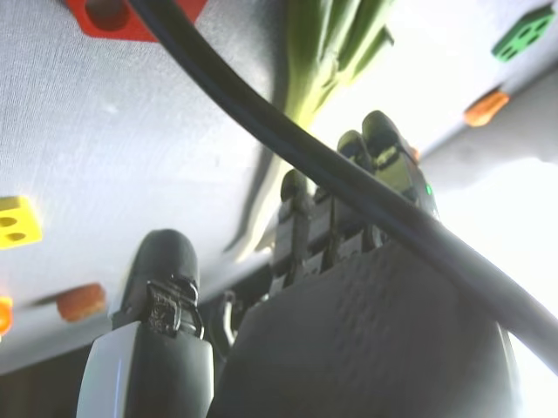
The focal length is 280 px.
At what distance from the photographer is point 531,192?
41.6 centimetres

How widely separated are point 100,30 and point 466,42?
0.791 feet

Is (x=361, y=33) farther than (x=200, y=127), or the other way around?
(x=200, y=127)

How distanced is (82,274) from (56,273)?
0.027 meters

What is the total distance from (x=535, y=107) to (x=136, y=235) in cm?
53.5

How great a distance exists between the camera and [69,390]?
58.3 centimetres

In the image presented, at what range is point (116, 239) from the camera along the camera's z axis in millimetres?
244

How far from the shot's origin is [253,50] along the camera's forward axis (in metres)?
0.134

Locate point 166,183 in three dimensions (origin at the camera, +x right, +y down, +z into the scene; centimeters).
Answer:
(-9.2, -2.4, 20.1)

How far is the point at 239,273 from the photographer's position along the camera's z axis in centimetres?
67.1

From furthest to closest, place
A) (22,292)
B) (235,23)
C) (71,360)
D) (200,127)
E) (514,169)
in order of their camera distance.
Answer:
1. (71,360)
2. (514,169)
3. (22,292)
4. (200,127)
5. (235,23)

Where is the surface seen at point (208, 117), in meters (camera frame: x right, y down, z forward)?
(-0.050, -0.057, 0.163)

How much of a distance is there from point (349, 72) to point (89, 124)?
0.427 ft

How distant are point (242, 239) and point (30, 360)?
482mm

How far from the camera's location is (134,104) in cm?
13.2

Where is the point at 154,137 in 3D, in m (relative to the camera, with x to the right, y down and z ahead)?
(-0.078, -0.045, 0.158)

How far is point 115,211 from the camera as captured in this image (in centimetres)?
20.4

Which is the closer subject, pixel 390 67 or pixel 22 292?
pixel 390 67

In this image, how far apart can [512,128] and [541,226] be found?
15.5 cm

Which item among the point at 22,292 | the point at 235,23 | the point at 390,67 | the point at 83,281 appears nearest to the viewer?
the point at 235,23

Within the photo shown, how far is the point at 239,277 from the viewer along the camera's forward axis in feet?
2.392

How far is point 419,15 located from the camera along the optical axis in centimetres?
16.4
